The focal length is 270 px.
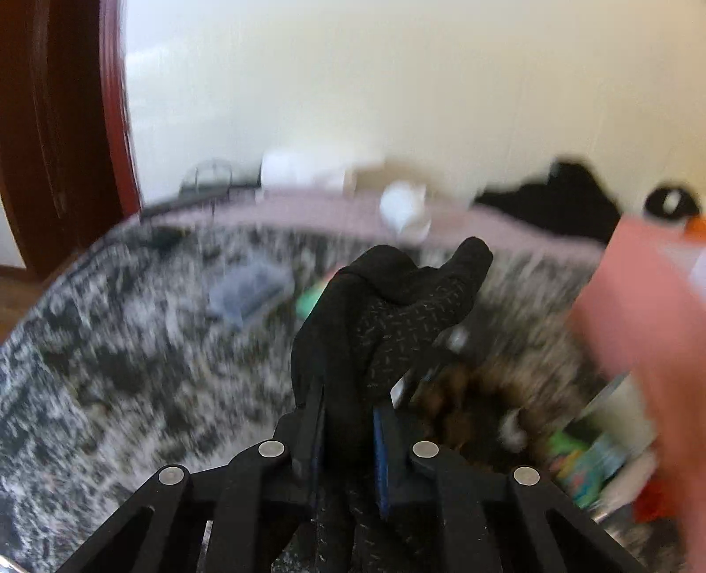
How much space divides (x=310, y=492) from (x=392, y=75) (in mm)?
596

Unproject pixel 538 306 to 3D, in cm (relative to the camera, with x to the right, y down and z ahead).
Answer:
(20.8, 0.9, 31.3)

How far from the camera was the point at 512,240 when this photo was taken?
0.430m

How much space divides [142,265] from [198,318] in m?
0.152

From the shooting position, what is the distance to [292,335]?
0.886ft

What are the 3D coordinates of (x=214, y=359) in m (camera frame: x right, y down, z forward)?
(-0.113, 0.050, 0.242)

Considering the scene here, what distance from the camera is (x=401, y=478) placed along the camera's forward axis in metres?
0.070

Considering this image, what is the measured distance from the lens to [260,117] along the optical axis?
0.534 m

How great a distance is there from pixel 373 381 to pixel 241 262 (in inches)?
10.85

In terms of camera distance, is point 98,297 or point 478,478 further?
point 98,297

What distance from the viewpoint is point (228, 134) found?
1.843 feet

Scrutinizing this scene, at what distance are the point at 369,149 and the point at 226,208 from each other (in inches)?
11.21

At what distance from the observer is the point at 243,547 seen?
0.043 m

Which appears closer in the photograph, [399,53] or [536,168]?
[399,53]

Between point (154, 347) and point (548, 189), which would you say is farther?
point (548, 189)

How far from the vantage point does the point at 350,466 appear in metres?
0.100

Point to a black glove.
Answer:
[388,318]

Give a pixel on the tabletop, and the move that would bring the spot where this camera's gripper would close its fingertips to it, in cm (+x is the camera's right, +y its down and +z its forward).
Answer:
(110,352), offset (-22.6, 1.6, 10.1)

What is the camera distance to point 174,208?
48.1cm
